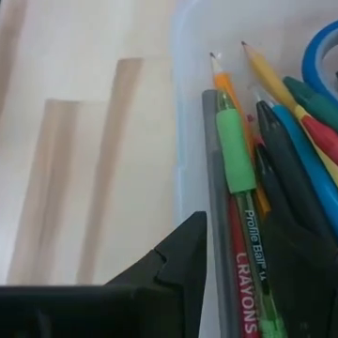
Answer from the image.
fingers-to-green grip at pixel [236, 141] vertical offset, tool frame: 2.4 centimeters up
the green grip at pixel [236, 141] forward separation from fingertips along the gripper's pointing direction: 2.2 centimeters
